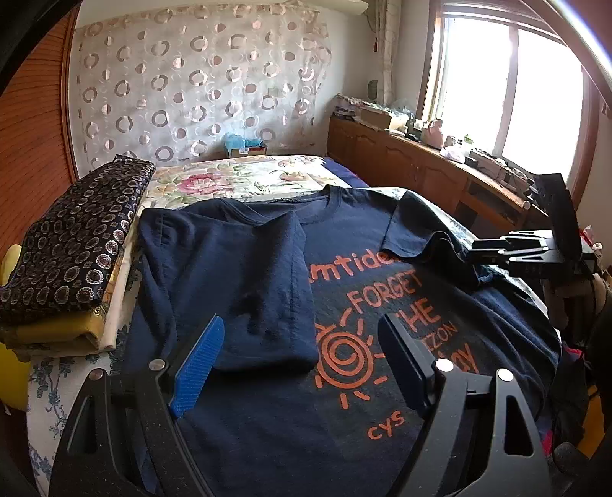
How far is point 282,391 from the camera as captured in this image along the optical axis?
5.91 inches

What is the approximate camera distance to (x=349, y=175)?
129.0 cm

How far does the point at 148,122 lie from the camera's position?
1330 mm

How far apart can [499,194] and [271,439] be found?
4.670ft

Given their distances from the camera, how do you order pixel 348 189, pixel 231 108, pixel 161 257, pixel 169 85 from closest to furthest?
1. pixel 161 257
2. pixel 348 189
3. pixel 169 85
4. pixel 231 108

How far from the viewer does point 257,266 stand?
23.6cm

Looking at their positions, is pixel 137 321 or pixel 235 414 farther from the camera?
pixel 137 321

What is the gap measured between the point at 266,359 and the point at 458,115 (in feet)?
6.867

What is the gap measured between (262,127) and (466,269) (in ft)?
6.519

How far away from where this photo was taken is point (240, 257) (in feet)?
0.814

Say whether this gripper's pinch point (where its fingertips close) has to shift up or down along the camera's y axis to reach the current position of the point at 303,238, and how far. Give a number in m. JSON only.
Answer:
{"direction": "up", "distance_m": 0.058}

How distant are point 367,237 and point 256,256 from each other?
152 mm

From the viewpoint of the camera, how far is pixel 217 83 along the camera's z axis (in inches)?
54.93

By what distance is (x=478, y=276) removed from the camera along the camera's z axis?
0.244m

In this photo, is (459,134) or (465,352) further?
(459,134)

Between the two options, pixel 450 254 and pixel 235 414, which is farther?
pixel 450 254

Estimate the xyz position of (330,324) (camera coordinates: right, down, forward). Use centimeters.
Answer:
(2.6, 5.7, 20.2)

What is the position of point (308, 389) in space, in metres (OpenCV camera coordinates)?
(0.005, 0.095, 0.154)

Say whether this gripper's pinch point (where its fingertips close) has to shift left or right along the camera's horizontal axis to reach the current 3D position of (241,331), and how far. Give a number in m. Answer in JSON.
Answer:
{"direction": "left", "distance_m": 0.047}

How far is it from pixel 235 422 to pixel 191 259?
16.7 cm

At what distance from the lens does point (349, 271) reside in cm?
25.6

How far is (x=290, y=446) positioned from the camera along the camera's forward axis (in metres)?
0.118

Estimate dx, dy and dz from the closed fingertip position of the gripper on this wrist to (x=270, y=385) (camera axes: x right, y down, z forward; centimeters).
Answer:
(-2.2, 5.6, 2.2)

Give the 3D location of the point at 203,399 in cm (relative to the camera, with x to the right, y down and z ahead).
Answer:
(-6.8, 9.8, 13.4)

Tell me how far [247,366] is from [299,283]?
98 mm

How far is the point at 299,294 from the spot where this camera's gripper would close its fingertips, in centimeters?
8.6

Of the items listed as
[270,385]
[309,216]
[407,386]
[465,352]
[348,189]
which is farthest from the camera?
[348,189]
